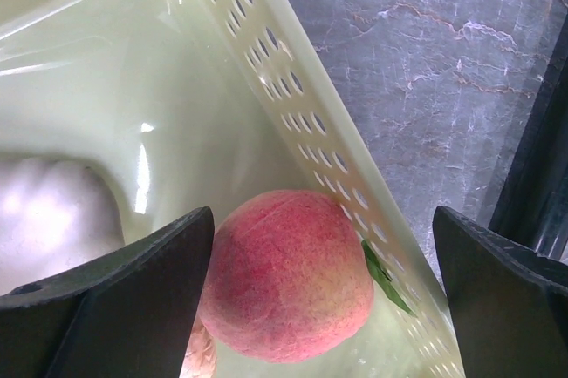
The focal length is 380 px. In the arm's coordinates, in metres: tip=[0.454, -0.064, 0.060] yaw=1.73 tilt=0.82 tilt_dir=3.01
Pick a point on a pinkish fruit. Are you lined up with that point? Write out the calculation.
Pinkish fruit: at (287, 294)
Spot straight below the gripper: (323, 217)
Offset right in the image ~ -0.018 m
Offset up in the image ~ -0.022 m
Image right, in the arm's axes = (cos(yaw), sin(yaw)) = (cos(1.73), sin(1.73)) = (-0.159, 0.987)
Image up, in the arm's axes = (-sin(yaw), cos(yaw)) = (-0.987, -0.159)
Move = offset right * image right + offset up * image up = -0.018 * (-0.159, 0.987) + (-0.022) * (-0.987, -0.159) = (0.025, -0.014) m
Target = tip + move = (0.454, -0.064) + (0.025, -0.014) = (0.479, -0.078) m
Distance to move = sqrt(0.025**2 + (-0.014)**2) = 0.029 m
Lined up (within 0.02 m)? 0.029 >= 0.02, so no
